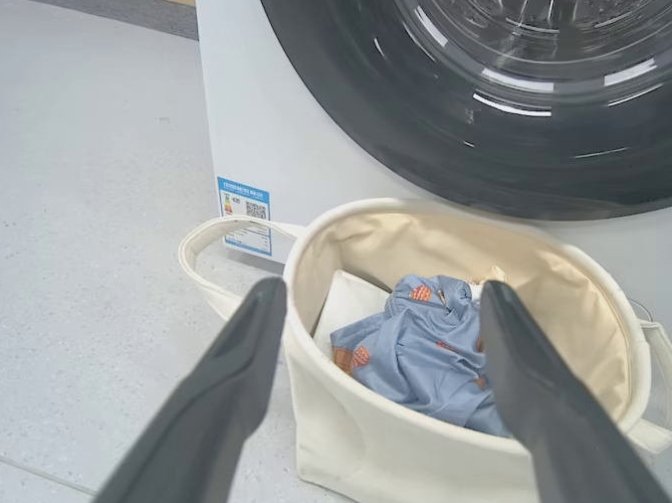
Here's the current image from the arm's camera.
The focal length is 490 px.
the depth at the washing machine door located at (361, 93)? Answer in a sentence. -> The distance between the lens and the washing machine door located at (361, 93) is 42.4 cm.
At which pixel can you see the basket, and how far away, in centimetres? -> (401, 470), 40.4 cm
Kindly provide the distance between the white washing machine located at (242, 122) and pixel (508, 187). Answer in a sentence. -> The estimated distance from pixel (508, 187) to the white washing machine located at (242, 122) is 28.8 cm.
